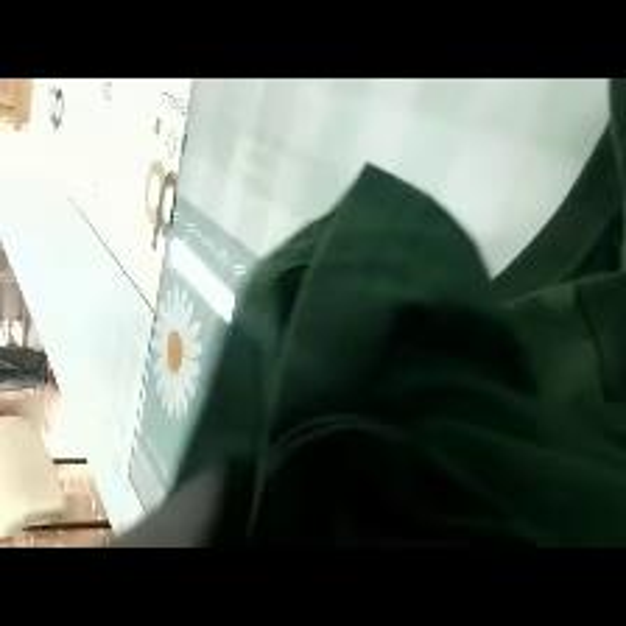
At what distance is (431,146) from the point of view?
30.6cm

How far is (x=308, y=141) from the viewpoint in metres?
0.400

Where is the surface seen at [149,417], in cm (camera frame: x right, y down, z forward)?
(-12.6, 7.2, 66.1)

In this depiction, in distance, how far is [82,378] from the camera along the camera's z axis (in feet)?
2.937

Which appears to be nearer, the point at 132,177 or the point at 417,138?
the point at 417,138

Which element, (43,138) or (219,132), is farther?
(43,138)

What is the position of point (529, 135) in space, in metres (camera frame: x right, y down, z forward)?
(0.104, -0.085, 0.258)

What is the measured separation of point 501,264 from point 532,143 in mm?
49

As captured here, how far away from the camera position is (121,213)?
0.742m

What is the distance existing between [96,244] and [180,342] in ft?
1.023

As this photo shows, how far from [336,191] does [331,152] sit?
0.081 ft

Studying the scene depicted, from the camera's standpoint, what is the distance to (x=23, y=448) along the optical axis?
1.781m

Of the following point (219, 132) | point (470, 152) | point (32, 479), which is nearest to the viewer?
point (470, 152)

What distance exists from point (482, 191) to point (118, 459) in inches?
22.52

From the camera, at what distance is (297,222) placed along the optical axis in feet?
1.350

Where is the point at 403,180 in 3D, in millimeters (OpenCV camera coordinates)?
(66, -84, 322)

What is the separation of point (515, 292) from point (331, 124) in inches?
6.88

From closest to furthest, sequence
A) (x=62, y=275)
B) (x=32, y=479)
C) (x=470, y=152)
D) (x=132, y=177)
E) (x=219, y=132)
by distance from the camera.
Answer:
(x=470, y=152)
(x=219, y=132)
(x=132, y=177)
(x=62, y=275)
(x=32, y=479)

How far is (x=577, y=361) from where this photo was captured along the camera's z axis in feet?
0.756

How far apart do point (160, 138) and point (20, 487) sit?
1.296 m

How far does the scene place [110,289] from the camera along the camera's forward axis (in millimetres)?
777

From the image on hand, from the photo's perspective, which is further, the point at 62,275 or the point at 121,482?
the point at 62,275

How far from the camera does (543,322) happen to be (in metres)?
0.237
